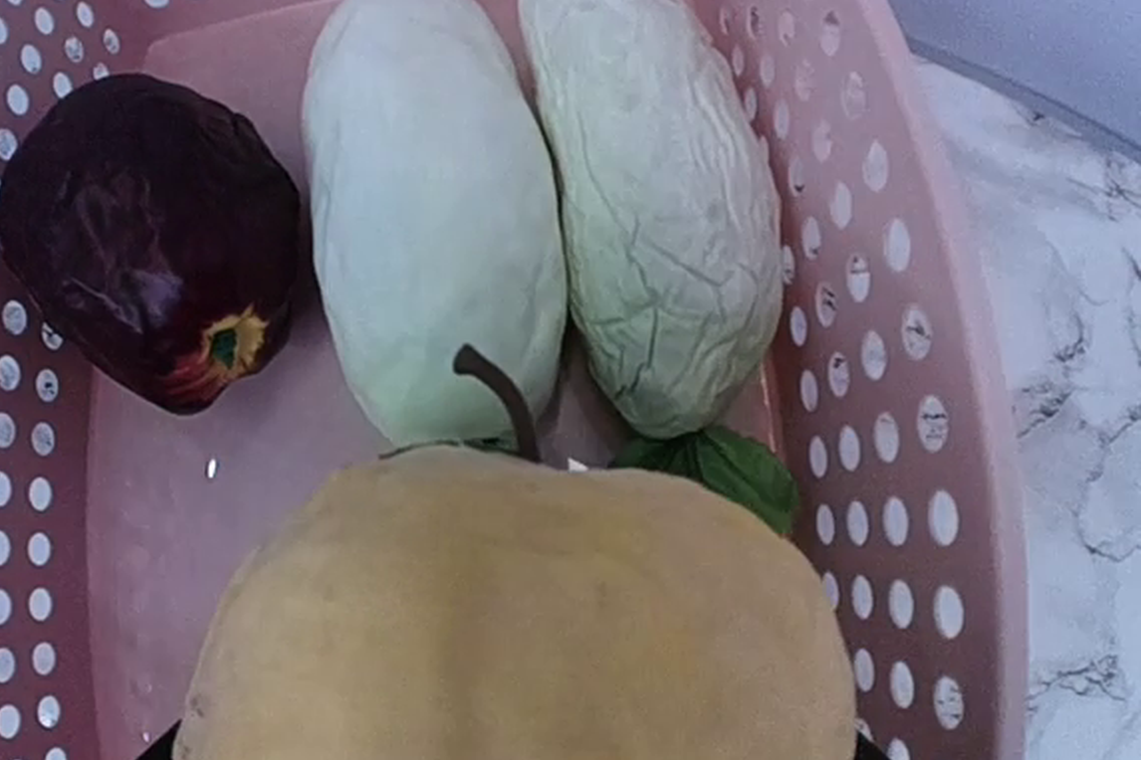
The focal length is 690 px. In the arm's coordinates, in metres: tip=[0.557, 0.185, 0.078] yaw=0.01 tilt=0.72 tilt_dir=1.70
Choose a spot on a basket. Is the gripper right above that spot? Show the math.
Basket: at (62, 528)
Where the gripper would land: (494, 716)
Gap right in the picture ≈ -0.124 m
Gap up in the picture ≈ 0.027 m
Picture right, in the arm's axes = (cos(yaw), sin(yaw)) = (cos(0.01), sin(0.01)) = (1.000, 0.010)
Picture up, in the arm's axes = (-sin(yaw), cos(yaw)) = (-0.010, 1.000)
Move = gap right * picture right + gap up * picture up = -0.124 * (1.000, 0.010) + 0.027 * (-0.010, 1.000) = (-0.124, 0.026) m
New position = tip + move = (0.557, 0.185) + (-0.124, 0.026) = (0.433, 0.211) m
Length of the move = sqrt((-0.124)^2 + 0.026^2) = 0.127 m
Lined up (within 0.02 m)? 0.127 >= 0.02, so no
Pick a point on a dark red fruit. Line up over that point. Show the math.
Dark red fruit: at (148, 213)
Where the gripper would land: (494, 716)
Gap right in the picture ≈ -0.068 m
Gap up in the picture ≈ 0.090 m
Picture right, in the arm's axes = (cos(yaw), sin(yaw)) = (cos(0.01), sin(0.01)) = (1.000, 0.010)
Picture up, in the arm's axes = (-sin(yaw), cos(yaw)) = (-0.010, 1.000)
Move = gap right * picture right + gap up * picture up = -0.068 * (1.000, 0.010) + 0.090 * (-0.010, 1.000) = (-0.069, 0.089) m
New position = tip + move = (0.557, 0.185) + (-0.069, 0.089) = (0.488, 0.274) m
Length of the move = sqrt((-0.069)^2 + 0.089^2) = 0.113 m
Lined up to begin with (within 0.02 m)? 0.113 >= 0.02, so no
